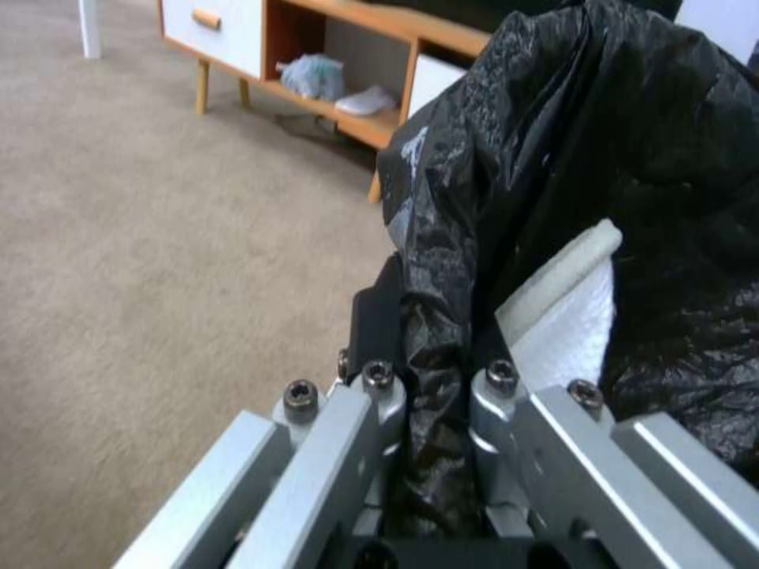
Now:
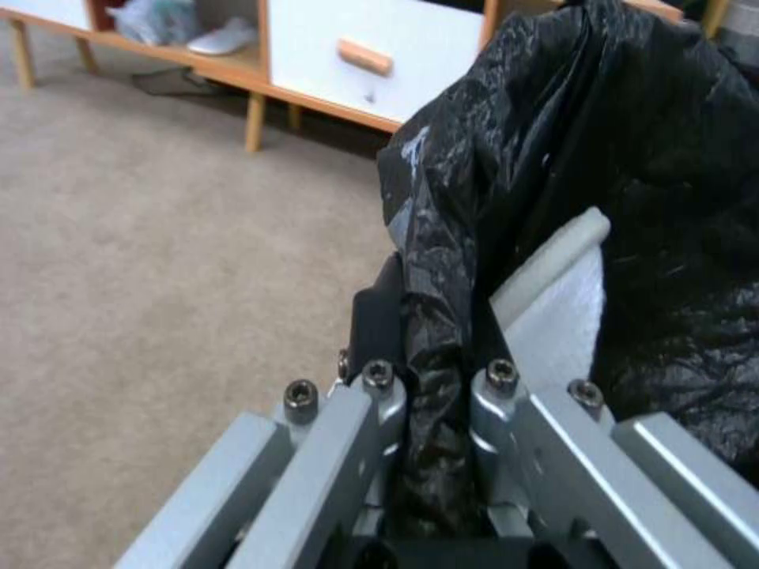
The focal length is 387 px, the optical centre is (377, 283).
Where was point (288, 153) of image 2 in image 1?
hidden
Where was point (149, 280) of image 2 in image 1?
[289, 295]
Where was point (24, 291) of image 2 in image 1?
[198, 279]
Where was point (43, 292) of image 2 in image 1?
[211, 284]
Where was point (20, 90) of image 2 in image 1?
[195, 113]
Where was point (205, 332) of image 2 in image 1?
[333, 352]
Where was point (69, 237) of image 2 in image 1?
[229, 243]
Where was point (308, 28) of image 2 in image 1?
hidden
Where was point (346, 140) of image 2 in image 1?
hidden
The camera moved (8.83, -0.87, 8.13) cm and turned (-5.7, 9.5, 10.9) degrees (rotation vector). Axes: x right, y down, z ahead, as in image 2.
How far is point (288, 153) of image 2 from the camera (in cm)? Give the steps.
Same point in image 1: hidden, so can't triangulate
Depth ≈ 105.7 cm
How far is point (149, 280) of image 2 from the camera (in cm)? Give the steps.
Same point in image 1: (289, 295)
Lens distortion: small
With the camera's turn undone = (289, 295) rotated by (5.7, -9.5, -10.9) degrees = (219, 280)
Parallax in x = 219 − 149 = 70 px
Pixels from centre = 219 − 377 = -158 px
Depth = (focal length × move right − pixels from centre × move ahead) ÷ parallax = (387 × 8.83 − (-158) × 8.13) ÷ 70 = (3417.21 − (-1284.54)) ÷ 70 = 4701.75 ÷ 70 = 67.2 cm
